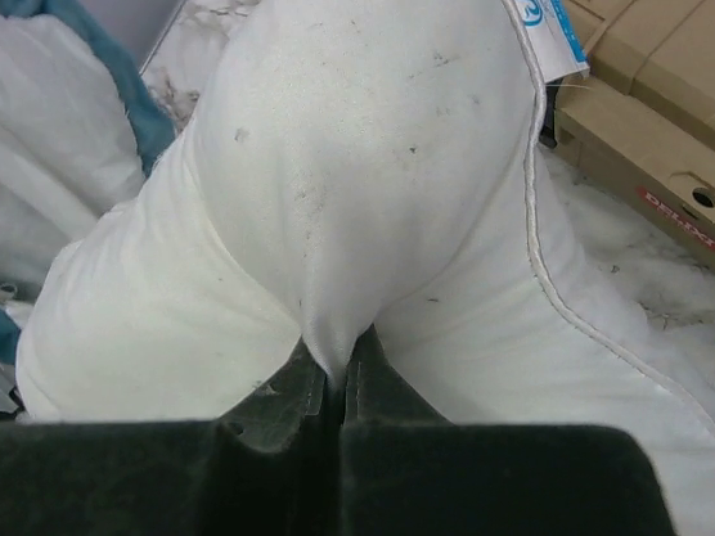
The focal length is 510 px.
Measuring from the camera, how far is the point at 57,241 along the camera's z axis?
0.399 meters

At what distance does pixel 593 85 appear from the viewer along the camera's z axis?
11.76 inches

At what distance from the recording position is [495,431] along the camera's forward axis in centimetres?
3.2

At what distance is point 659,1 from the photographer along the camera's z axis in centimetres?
26.6

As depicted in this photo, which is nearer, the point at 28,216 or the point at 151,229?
the point at 151,229

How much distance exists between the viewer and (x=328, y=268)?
0.118 meters

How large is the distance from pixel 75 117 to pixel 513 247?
35.7 cm

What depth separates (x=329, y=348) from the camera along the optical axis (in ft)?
0.366

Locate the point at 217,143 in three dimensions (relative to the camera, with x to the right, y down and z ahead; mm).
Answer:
(-37, -33, 134)

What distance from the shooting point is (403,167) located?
0.403 ft

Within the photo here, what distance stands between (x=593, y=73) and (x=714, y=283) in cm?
24.2

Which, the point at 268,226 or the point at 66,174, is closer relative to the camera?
the point at 268,226

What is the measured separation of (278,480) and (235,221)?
10.1cm

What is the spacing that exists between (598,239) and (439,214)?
1.252ft

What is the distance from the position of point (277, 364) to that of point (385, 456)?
0.128 metres

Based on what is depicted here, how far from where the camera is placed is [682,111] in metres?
0.266

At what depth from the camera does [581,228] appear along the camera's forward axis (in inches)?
18.26

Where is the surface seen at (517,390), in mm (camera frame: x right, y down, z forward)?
(57, 43, 177)

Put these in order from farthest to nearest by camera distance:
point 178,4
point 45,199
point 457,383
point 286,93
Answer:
point 178,4
point 45,199
point 457,383
point 286,93

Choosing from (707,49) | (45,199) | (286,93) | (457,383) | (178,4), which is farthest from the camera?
(178,4)

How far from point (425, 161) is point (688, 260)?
406mm

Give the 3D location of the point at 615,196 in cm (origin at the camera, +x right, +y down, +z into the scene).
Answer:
(23.8, -6.7, 45.8)
